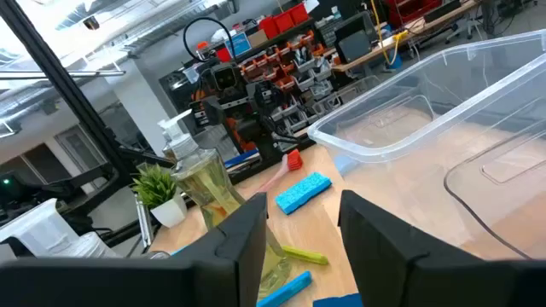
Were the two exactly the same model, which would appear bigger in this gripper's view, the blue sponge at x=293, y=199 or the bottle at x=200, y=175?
the bottle
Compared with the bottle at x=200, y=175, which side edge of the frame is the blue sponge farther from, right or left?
left
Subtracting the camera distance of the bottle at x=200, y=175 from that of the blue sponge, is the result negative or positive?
positive
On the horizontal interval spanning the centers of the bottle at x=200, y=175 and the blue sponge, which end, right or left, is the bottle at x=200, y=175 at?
left
